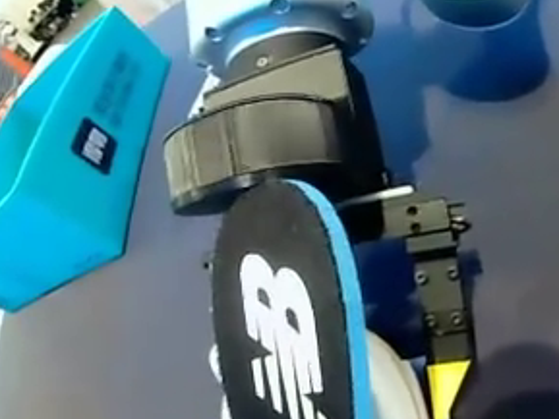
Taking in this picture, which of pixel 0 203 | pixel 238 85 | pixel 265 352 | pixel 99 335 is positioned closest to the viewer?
pixel 265 352

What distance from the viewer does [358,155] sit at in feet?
0.476

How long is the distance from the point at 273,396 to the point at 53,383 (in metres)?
0.389

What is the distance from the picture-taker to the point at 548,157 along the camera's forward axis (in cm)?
22.6

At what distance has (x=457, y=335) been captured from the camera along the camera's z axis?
15.7 centimetres

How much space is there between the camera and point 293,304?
0.106 meters

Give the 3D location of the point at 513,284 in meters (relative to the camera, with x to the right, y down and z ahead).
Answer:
(0.131, 0.038, 0.200)

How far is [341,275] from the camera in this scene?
0.316 ft

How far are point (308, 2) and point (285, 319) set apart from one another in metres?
0.135

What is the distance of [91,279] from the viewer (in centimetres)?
42.1

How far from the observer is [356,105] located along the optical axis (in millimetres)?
160

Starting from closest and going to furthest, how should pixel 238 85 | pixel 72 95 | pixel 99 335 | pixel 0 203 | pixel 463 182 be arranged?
pixel 238 85 < pixel 463 182 < pixel 0 203 < pixel 99 335 < pixel 72 95

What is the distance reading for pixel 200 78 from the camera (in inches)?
20.62

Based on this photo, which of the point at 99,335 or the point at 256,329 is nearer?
the point at 256,329

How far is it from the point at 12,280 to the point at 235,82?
0.432 meters

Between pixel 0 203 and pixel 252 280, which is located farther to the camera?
pixel 0 203

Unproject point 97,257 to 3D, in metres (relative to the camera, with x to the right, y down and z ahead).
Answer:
(-0.196, 0.046, 0.409)

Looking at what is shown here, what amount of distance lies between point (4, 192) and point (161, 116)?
320 mm

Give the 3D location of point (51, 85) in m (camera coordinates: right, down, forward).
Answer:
(-0.404, -0.235, 0.627)

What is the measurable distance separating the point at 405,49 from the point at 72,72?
359 millimetres

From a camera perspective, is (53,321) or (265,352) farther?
(53,321)

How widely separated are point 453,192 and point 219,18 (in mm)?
178

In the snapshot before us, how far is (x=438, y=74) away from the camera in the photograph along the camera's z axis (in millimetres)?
313
